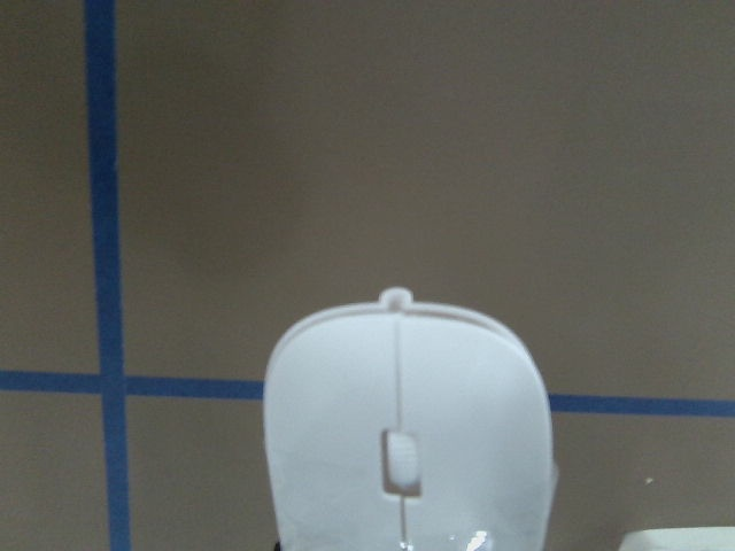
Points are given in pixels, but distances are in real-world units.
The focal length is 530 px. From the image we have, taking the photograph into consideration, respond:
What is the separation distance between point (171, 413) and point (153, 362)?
1.09 inches

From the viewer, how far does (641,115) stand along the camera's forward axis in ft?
0.721

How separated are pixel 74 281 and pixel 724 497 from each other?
14.24 inches

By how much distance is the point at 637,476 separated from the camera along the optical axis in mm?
294

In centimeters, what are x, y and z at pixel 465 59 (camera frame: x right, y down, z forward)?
(3.8, -8.4, 20.5)

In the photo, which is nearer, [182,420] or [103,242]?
[103,242]

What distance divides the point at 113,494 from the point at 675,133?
1.016ft

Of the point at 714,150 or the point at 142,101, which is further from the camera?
the point at 714,150

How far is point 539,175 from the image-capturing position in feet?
0.739

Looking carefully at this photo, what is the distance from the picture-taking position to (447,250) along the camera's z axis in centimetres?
23.4

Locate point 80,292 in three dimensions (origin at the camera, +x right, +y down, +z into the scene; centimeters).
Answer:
(-12.0, 0.6, 22.3)

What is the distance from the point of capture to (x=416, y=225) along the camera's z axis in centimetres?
22.8

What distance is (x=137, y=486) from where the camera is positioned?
26.2 cm

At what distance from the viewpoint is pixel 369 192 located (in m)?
0.220

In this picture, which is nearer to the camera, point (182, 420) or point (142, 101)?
point (142, 101)

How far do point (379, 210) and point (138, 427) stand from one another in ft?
0.495

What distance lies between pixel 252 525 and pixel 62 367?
0.125 meters

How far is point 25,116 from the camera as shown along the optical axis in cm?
19.7

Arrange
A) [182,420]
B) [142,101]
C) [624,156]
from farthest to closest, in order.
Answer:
[182,420] → [624,156] → [142,101]

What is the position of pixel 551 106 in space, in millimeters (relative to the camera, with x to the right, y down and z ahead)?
(74, -69, 215)

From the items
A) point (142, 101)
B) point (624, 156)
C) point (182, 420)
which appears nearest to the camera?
point (142, 101)

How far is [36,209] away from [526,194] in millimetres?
199

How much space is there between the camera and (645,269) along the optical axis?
248mm
